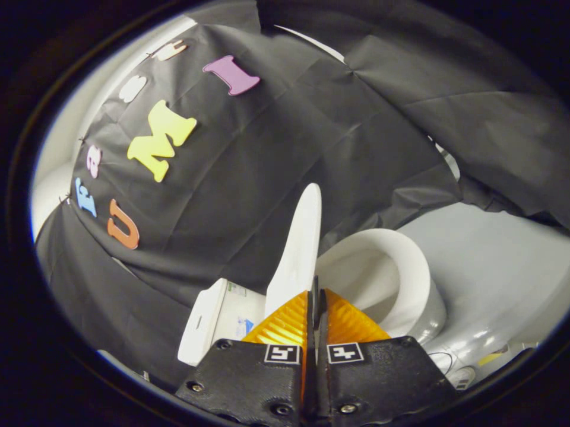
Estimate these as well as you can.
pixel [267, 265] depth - 114.4 cm.
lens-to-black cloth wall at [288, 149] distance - 86.7 cm.
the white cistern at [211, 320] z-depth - 40.2 cm.
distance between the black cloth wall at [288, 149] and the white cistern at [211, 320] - 84.4 cm.
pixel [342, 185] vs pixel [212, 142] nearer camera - Pixel [212, 142].
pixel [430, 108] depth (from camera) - 41.4 cm.
